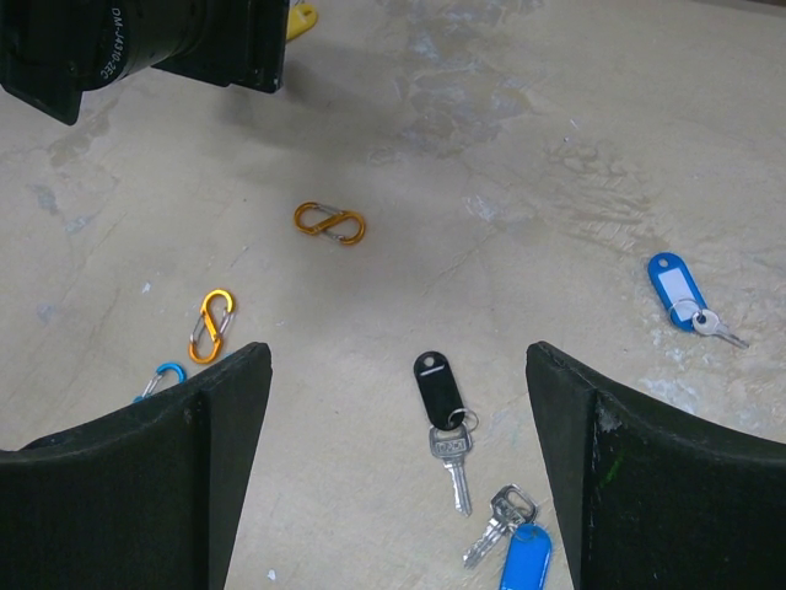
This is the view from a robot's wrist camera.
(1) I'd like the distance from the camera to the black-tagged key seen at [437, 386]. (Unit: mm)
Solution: 291 millimeters
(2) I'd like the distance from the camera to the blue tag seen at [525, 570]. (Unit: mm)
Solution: 261 millimeters
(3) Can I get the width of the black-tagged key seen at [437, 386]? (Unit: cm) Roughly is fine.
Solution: 2 centimeters
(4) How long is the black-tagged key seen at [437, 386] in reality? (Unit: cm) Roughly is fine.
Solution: 5 centimeters
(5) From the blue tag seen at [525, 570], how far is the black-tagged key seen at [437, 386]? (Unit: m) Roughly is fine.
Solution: 0.11 meters
